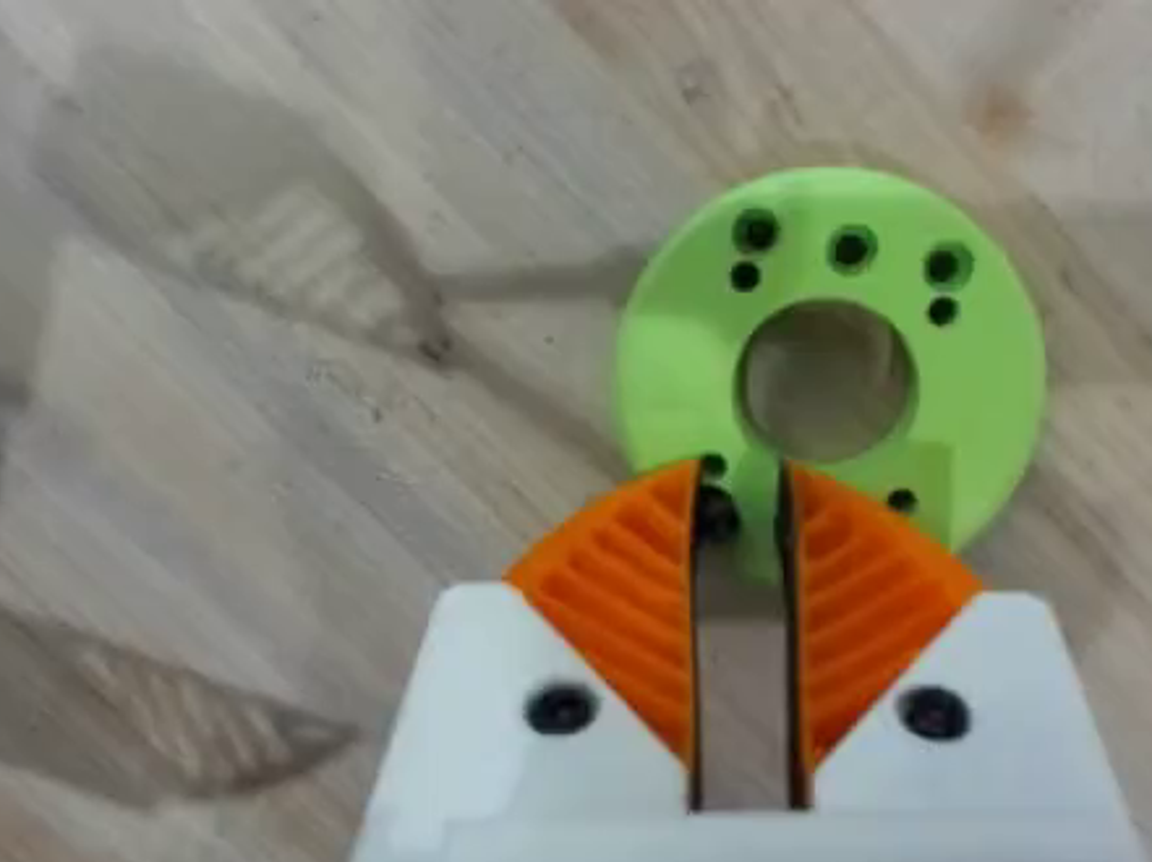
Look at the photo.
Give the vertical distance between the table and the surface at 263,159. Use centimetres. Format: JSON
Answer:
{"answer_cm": 0.0}
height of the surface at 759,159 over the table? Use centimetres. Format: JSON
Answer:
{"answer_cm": 0.0}
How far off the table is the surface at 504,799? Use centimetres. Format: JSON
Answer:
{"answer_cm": 12.7}
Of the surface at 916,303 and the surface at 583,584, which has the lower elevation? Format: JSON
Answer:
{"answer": "surface at 916,303"}
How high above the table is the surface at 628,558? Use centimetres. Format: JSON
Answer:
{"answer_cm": 8.5}
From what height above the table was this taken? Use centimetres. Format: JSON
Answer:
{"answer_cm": 21.5}
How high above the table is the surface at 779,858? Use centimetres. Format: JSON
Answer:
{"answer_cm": 13.3}
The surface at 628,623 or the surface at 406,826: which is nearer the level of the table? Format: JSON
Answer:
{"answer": "surface at 628,623"}
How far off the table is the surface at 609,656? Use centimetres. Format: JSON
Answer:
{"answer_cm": 10.5}
